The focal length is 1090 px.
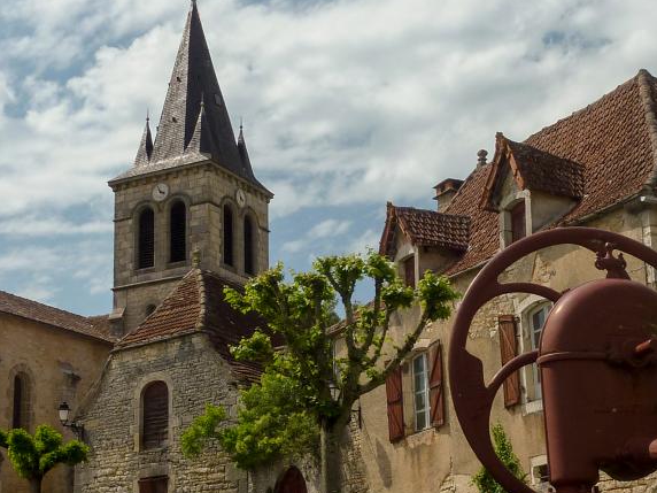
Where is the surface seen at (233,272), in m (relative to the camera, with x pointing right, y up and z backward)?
(-4.11, -1.17, -47.63)

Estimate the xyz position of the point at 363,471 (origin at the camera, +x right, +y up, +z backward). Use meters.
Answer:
(0.76, -4.92, -23.47)

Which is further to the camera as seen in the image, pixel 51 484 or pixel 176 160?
pixel 176 160

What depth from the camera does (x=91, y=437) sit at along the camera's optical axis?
29712 mm

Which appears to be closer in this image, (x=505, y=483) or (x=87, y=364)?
(x=505, y=483)

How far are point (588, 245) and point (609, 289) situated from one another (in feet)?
2.48

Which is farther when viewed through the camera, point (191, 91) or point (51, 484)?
point (191, 91)

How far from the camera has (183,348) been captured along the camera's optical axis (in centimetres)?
2850

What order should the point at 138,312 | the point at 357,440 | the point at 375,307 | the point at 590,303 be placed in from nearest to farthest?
1. the point at 590,303
2. the point at 375,307
3. the point at 357,440
4. the point at 138,312

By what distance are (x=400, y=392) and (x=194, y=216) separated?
84.1 feet

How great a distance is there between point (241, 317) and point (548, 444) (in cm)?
2728

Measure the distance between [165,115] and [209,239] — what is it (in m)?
7.80

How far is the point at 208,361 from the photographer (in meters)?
27.9

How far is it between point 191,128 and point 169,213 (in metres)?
4.35

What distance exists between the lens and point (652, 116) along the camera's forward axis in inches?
757

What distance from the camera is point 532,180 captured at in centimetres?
1870

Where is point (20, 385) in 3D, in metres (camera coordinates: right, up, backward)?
(-10.17, -4.62, -36.35)

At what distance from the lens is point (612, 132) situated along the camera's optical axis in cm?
2015

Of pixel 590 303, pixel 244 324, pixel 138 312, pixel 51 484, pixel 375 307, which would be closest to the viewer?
pixel 590 303

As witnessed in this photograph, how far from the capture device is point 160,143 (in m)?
49.9

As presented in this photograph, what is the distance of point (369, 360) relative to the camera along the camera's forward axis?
15.7 metres

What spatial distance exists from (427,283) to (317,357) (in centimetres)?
188

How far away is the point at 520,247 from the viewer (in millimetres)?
3428
